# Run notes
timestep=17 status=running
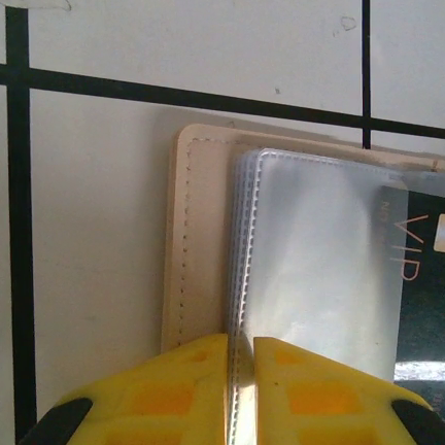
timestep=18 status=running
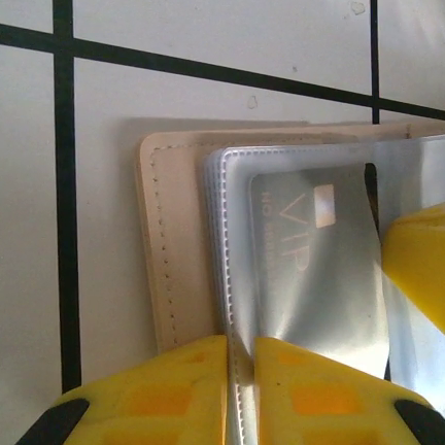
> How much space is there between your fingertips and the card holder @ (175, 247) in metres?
0.029
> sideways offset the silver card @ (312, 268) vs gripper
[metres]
right 0.020
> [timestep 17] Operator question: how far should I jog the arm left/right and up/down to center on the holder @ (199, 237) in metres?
left 0.009; up 0.023
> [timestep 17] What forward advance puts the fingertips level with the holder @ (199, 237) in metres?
0.014
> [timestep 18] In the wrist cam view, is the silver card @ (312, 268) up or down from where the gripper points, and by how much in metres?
up 0.010
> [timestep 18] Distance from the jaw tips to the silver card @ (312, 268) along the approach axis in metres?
0.021
